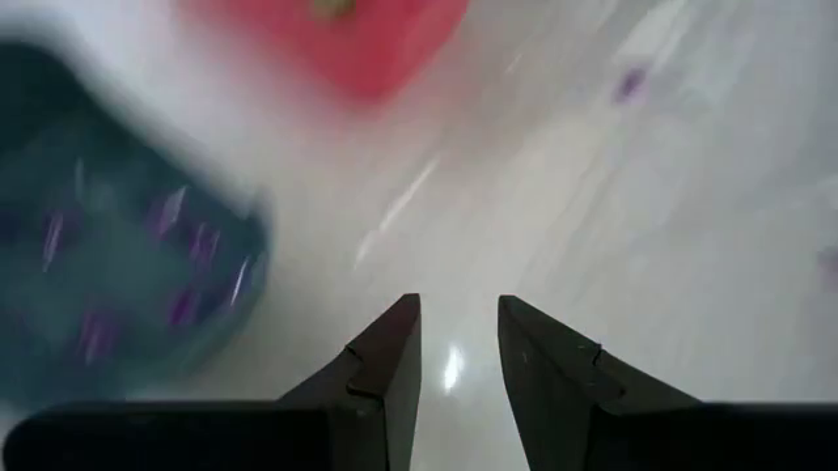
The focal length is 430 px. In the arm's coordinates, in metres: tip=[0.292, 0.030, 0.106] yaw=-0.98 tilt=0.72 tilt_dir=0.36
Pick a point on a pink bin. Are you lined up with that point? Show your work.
Pink bin: pixel (364, 41)
Going straight down, the gripper lands at: (399, 353)
Error right in the image: about -0.027 m
Error up in the image: about 0.188 m
Image right, in the arm's axes = (cos(yaw), sin(yaw)) = (cos(-0.98), sin(-0.98)) = (0.557, -0.830)
Image up, in the arm's axes = (-sin(yaw), cos(yaw)) = (0.830, 0.557)
Move = error right * image right + error up * image up = -0.027 * (0.557, -0.830) + 0.188 * (0.830, 0.557) = (0.141, 0.127) m
Goal = tip + move = (0.292, 0.030) + (0.141, 0.127) = (0.433, 0.157) m
Length of the move = sqrt(0.141^2 + 0.127^2) = 0.190 m
Lined up (within 0.02 m)? 0.190 >= 0.02, so no
